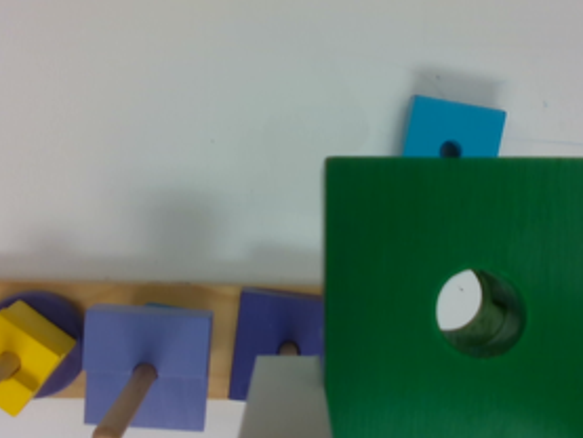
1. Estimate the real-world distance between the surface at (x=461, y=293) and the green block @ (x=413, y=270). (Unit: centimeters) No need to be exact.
41 centimeters
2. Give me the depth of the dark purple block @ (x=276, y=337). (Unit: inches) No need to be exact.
18 inches
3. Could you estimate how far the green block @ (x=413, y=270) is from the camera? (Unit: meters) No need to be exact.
0.10 meters
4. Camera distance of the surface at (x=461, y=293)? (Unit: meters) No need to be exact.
0.50 meters
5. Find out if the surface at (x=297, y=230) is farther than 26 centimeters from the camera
Yes
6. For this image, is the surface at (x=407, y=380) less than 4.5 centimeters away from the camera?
No
